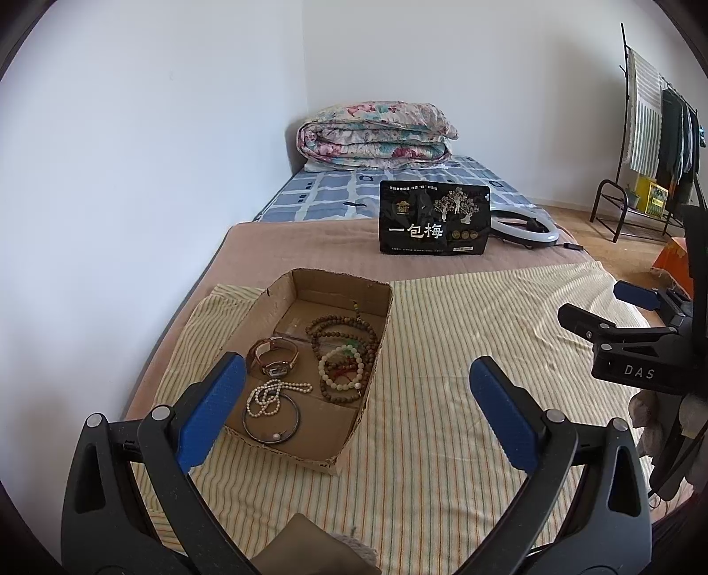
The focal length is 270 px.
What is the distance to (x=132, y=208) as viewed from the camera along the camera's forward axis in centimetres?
32.2

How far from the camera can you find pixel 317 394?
0.309m

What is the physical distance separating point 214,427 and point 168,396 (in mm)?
323

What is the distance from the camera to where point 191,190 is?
0.485 m

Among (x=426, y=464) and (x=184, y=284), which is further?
(x=184, y=284)

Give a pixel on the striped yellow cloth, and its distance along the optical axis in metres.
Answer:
[443, 376], 0.320 metres

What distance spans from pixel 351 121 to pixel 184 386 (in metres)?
1.136

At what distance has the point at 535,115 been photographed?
131.4 centimetres

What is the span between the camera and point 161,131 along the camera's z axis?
1.157 feet

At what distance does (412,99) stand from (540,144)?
3.218ft

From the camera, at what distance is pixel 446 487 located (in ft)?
0.684

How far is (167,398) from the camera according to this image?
0.289m

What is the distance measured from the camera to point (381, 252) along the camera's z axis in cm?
57.0

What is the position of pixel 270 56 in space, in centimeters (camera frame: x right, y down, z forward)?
(-33.3, -87.1, 76.7)

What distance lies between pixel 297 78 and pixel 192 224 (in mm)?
1151

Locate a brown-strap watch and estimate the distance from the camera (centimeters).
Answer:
(275, 354), 35.5 centimeters

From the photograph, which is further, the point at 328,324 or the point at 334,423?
the point at 328,324

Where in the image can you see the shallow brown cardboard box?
(376, 345)

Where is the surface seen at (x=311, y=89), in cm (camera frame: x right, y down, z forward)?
(-26.4, -114.5, 134.3)

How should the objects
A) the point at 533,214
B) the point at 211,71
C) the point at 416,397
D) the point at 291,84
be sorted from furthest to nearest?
1. the point at 291,84
2. the point at 533,214
3. the point at 211,71
4. the point at 416,397
